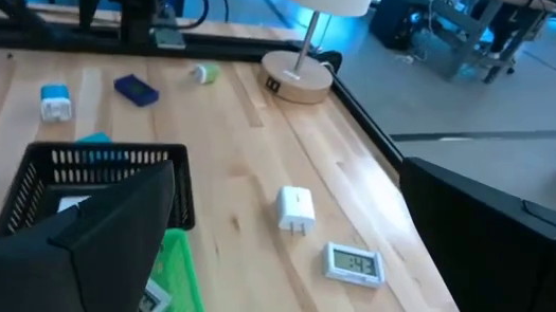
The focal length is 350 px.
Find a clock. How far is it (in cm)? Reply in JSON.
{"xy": [354, 265], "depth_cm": 36.5}
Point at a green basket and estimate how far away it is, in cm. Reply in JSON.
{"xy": [173, 275], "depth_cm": 30.3}
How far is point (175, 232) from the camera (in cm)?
29.7
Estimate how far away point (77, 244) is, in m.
0.060
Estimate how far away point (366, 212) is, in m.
0.450
